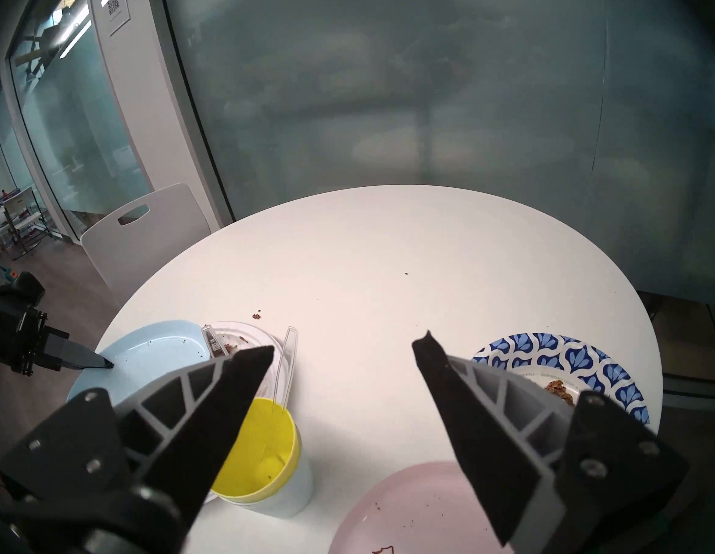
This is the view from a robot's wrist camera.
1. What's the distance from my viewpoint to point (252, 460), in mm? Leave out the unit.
226
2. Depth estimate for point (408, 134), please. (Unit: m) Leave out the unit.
0.839
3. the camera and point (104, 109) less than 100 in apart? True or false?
true
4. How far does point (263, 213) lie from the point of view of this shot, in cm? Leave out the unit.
79.4
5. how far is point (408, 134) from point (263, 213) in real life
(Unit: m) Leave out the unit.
0.478
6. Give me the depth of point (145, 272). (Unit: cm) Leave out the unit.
97.1
